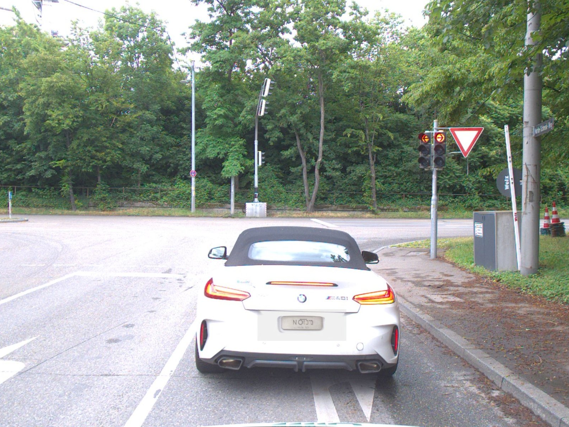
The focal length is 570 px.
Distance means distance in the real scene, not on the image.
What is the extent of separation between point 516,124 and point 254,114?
19944 mm

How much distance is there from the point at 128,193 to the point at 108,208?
7.89 feet

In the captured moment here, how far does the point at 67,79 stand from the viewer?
3564 cm

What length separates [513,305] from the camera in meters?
8.61

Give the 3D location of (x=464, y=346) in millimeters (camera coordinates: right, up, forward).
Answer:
(1933, -1351, 6145)

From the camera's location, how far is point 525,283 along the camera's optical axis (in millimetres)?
10179

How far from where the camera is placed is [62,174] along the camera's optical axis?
40477 millimetres

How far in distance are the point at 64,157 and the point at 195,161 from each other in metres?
8.82

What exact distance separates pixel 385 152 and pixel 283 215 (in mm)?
8810

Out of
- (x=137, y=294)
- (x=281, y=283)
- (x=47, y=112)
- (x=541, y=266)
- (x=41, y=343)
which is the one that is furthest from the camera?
(x=47, y=112)

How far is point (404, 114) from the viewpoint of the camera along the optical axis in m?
43.6

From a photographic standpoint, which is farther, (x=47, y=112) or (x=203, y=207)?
(x=203, y=207)

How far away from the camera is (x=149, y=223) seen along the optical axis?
31.6m

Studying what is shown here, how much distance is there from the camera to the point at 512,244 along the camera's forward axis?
39.5 feet

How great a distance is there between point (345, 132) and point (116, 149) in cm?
1558

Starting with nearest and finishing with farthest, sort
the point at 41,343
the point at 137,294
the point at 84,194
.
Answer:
the point at 41,343 < the point at 137,294 < the point at 84,194

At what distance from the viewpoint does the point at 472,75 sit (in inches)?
640

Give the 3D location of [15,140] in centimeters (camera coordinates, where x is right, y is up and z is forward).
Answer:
(-1834, 476, 3925)

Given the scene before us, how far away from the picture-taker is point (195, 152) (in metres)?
39.8

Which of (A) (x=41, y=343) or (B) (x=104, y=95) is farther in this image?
(B) (x=104, y=95)

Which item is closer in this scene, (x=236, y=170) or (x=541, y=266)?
(x=541, y=266)

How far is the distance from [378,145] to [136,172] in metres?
18.1

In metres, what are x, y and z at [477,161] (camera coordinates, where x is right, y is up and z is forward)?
(14.02, 3.62, 41.57)
